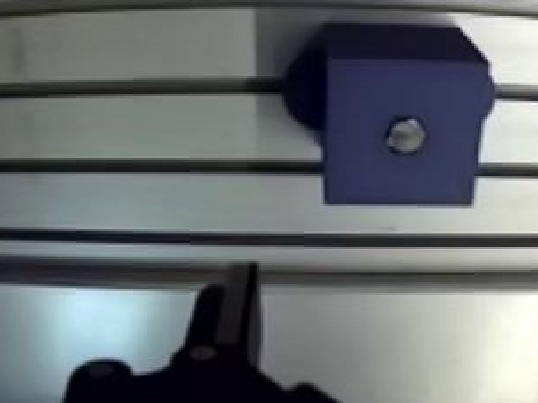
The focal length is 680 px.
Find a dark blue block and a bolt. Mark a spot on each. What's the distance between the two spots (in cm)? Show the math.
Dark blue block: pixel (379, 77), depth ≈ 30.3 cm
Bolt: pixel (403, 137), depth ≈ 31.5 cm
Offset across the image ≈ 2.9 cm
Depth offset = 31.5 - 30.3 = 1.2 cm
Straight-line distance = √(offset across the image² + depth offset²) = √(2.9² + 1.2²) = 3.1 cm
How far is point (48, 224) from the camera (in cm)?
42.0
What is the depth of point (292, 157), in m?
0.398
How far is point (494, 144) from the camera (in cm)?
39.4
